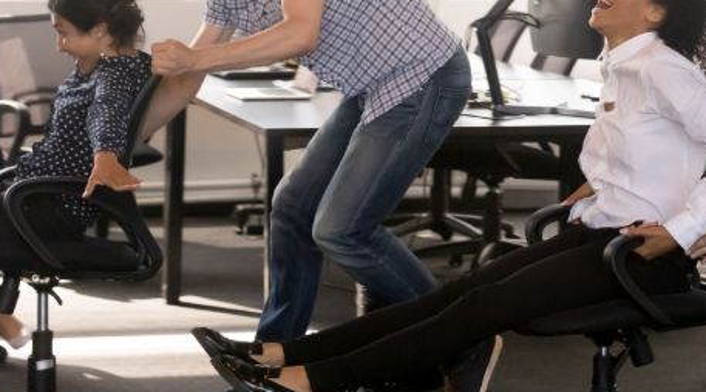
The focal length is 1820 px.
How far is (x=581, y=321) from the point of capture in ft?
12.5

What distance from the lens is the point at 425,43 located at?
178 inches

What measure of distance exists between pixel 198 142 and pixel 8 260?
4034 millimetres

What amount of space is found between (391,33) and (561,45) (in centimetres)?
107

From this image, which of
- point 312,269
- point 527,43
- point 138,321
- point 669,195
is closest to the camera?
point 669,195

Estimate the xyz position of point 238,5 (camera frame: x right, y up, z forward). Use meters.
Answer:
(-0.29, 0.49, 4.71)

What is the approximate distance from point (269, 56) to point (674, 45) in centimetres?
93

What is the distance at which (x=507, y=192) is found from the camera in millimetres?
8496

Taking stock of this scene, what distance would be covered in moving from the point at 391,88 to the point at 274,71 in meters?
2.22

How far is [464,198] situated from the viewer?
309 inches

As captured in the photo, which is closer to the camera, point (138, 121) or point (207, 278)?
point (138, 121)

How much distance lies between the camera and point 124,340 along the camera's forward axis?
5.74m

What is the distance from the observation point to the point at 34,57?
23.5 ft

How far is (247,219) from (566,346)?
2.45 meters

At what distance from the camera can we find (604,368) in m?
4.07

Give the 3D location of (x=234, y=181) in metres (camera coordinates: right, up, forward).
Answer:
(-0.54, 0.07, 8.34)

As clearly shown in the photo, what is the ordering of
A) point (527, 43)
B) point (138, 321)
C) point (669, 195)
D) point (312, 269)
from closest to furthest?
1. point (669, 195)
2. point (312, 269)
3. point (138, 321)
4. point (527, 43)

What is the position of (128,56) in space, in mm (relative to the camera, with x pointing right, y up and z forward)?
(-531, 332, 4371)

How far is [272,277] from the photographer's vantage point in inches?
189

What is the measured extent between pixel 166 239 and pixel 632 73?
277 cm

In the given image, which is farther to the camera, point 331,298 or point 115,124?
point 331,298

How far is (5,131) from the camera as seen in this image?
745cm

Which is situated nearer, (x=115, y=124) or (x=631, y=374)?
(x=115, y=124)
